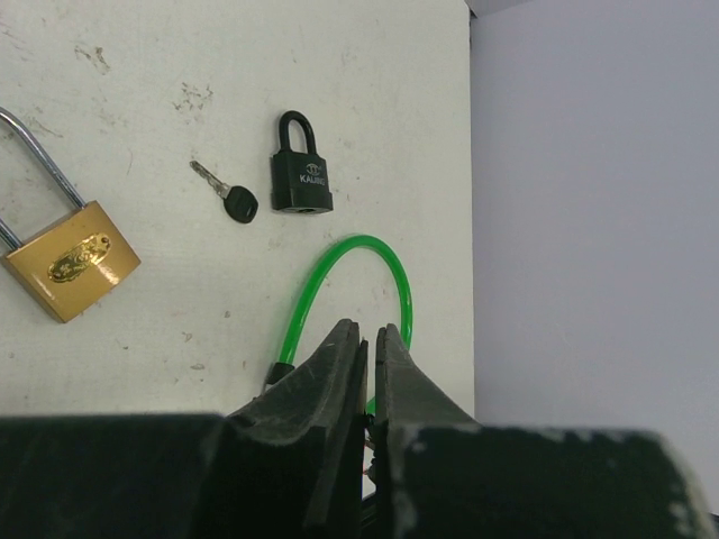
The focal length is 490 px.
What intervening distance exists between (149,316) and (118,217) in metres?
0.066

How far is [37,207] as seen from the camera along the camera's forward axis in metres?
0.274

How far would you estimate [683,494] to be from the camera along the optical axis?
0.029m

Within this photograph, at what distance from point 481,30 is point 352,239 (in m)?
0.593

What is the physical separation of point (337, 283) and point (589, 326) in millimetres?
443

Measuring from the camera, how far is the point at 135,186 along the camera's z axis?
0.320 meters

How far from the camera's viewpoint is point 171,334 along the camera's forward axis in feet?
1.101

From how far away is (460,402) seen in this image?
0.712 metres

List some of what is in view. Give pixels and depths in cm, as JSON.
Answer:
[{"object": "long-shackled brass padlock", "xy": [71, 256], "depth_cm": 27.1}, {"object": "black-headed key", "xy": [231, 199], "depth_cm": 37.8}]

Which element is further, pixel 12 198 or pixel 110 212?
pixel 110 212

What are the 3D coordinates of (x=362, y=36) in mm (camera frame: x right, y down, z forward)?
(4, -257, 539)

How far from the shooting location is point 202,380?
0.355m

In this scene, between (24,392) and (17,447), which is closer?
(17,447)

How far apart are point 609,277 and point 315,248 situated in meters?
0.485

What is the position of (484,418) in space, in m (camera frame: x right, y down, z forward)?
(0.210, 0.248, 0.796)

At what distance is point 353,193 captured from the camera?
0.514m

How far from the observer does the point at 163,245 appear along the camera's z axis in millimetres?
335

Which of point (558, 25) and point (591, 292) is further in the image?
point (558, 25)
